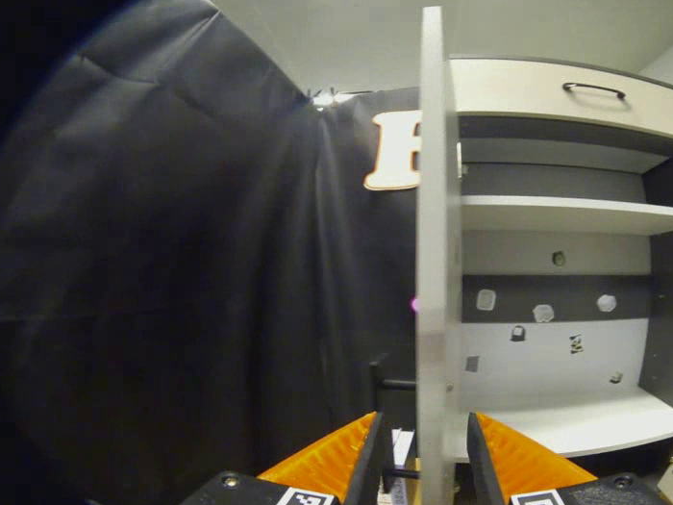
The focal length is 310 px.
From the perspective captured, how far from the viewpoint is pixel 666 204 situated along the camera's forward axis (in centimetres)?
35.5

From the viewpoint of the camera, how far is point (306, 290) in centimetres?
87.1

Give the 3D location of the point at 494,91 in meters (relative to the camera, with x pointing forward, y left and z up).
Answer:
(0.373, -0.218, 0.295)

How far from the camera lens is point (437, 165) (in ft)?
0.51

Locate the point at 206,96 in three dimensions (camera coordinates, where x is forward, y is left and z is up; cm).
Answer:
(51.1, 29.2, 35.1)

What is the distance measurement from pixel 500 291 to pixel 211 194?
64.4 centimetres

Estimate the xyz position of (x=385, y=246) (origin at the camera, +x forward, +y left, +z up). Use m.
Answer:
(0.848, -0.134, 0.018)

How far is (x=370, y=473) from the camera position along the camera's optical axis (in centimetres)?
8.6

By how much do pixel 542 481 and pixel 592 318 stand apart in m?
0.66

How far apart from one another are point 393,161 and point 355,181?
134mm

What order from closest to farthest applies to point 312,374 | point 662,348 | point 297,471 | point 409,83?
1. point 297,471
2. point 662,348
3. point 312,374
4. point 409,83

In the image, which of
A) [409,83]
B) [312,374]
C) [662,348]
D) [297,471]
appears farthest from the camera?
[409,83]

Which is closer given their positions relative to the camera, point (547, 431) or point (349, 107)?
point (547, 431)

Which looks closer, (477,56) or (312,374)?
(477,56)

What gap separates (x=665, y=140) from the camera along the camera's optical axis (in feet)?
0.85

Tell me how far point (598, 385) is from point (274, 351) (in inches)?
31.40

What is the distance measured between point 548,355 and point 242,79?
101.2 cm

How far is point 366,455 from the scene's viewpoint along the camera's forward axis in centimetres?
9.3

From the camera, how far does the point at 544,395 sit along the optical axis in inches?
19.95

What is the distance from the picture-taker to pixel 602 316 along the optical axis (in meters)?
0.47

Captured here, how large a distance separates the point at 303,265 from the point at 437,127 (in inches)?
29.20

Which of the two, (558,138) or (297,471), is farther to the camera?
(558,138)

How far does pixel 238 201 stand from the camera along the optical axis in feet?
2.07
